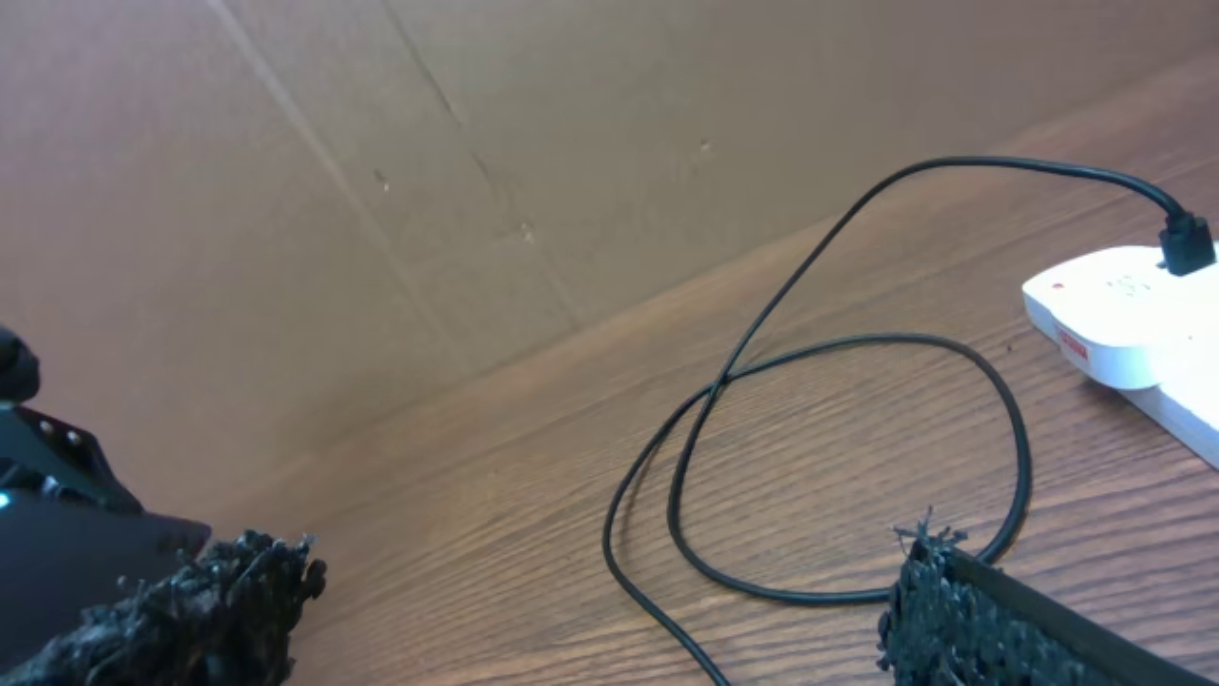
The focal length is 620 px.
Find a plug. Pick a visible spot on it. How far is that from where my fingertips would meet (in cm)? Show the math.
Where the fingertips would meet: at (602, 567), depth: about 9.5 cm
Plug: at (1187, 244), depth: about 23.6 cm
Ahead = object depth - fingertip depth = 23.6 - 9.5 = 14.1 cm
Right of the fingertips: about 22.5 cm
Down from the fingertips: about -7.2 cm
Total distance = sqrt(ahead^2 + right^2 + down^2) = sqrt(14.1^2 + 22.5^2 + (-7.2)^2) = 27.5 cm
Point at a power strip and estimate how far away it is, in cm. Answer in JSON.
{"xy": [1128, 317], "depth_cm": 25.0}
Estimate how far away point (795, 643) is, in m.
0.266
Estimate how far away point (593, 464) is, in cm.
45.0
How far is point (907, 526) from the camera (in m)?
0.284
